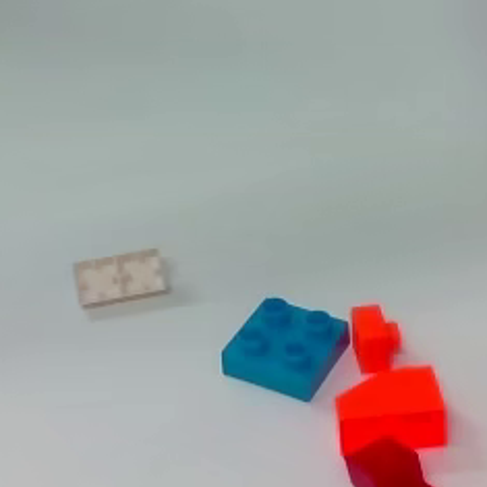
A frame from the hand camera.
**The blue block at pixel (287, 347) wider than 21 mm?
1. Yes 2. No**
1

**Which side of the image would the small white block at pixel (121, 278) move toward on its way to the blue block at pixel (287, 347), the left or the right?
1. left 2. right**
2

